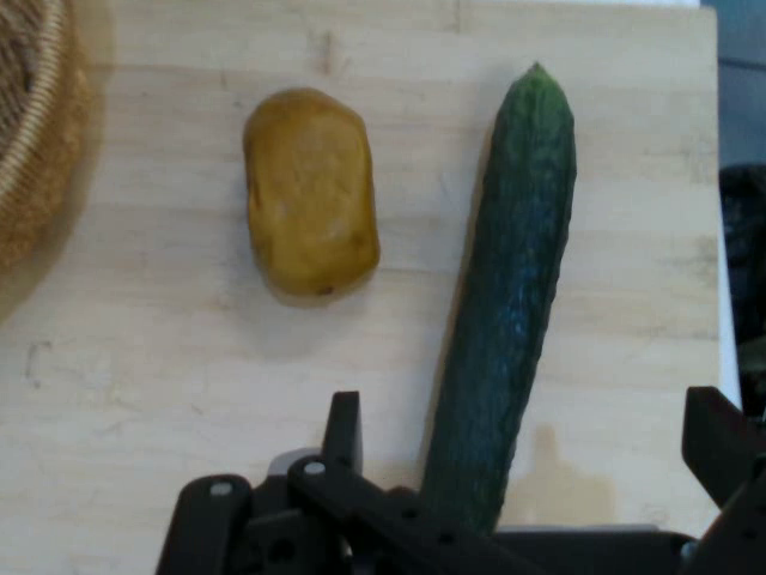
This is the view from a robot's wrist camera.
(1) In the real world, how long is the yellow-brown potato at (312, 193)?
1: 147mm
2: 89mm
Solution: 2
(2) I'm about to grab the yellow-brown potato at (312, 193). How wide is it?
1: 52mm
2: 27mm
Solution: 1
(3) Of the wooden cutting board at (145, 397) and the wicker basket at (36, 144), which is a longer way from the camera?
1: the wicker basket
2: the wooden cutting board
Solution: 2
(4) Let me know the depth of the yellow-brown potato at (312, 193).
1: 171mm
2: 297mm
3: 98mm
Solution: 2
